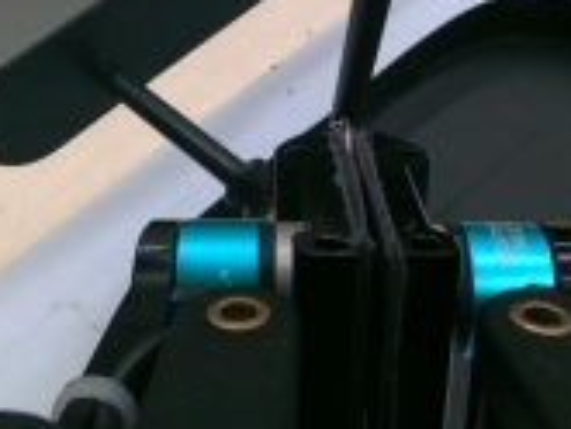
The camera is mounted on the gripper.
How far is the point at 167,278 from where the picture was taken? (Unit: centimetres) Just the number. 8.5
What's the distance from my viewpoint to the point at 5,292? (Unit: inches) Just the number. 12.2
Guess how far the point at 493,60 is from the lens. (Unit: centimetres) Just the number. 35.7
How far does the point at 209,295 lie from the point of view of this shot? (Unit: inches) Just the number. 3.0
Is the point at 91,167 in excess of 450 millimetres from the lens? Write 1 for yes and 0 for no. 0
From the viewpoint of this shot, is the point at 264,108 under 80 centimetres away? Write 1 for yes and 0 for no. 1
